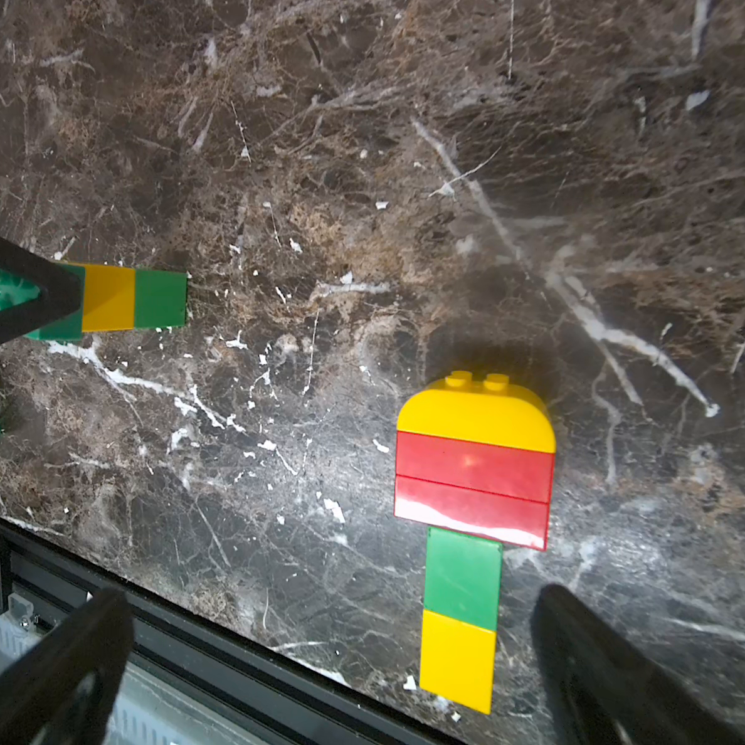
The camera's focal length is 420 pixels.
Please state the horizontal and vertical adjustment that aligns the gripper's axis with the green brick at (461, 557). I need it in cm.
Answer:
6 centimetres to the right / 6 centimetres down
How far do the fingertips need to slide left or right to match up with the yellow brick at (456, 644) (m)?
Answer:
0.06 metres to the right
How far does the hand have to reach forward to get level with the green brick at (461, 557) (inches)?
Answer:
3 inches
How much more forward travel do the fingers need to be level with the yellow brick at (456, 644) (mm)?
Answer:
56 millimetres
